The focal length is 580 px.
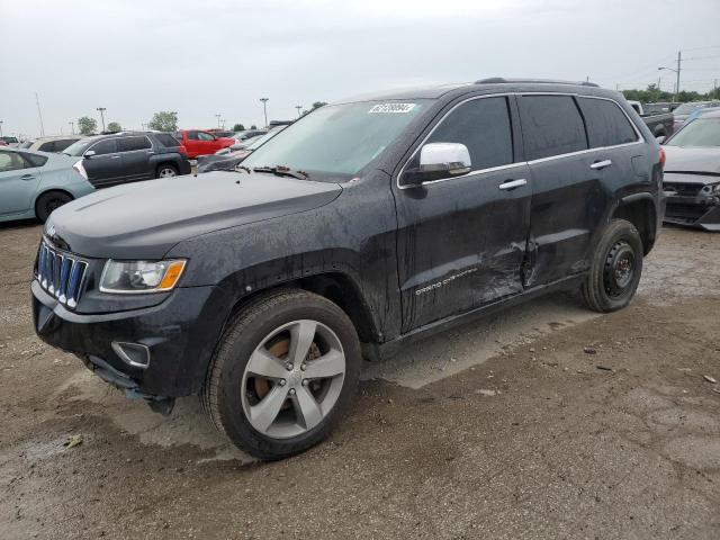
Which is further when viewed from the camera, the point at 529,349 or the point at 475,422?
the point at 529,349

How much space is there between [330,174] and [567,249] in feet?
6.26

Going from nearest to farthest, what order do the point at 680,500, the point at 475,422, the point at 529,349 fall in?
the point at 680,500
the point at 475,422
the point at 529,349

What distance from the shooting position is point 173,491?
2.71 meters

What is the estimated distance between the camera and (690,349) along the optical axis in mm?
4070

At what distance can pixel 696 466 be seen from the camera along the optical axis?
2713 mm

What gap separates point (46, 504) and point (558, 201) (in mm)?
3464

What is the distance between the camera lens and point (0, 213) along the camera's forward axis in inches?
390

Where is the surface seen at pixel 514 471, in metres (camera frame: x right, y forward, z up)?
(0.72, 2.72, -0.94)

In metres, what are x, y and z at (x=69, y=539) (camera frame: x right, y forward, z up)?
(-1.21, 2.42, -1.12)

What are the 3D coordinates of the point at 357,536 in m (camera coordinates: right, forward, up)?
(-0.01, 2.36, -1.07)

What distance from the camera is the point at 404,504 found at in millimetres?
2523

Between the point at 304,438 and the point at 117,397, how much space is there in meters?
1.46

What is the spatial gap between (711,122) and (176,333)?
908 centimetres

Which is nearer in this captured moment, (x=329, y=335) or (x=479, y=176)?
(x=329, y=335)

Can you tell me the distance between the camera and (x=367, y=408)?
339 cm

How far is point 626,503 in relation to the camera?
2.47 m

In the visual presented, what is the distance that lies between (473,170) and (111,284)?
214 centimetres

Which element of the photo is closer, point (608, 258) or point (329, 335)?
point (329, 335)

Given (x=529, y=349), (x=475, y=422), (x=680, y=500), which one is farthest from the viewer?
(x=529, y=349)

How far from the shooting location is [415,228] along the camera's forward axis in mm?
3184

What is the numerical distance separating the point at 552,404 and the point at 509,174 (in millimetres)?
1424

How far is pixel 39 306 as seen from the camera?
9.58 ft
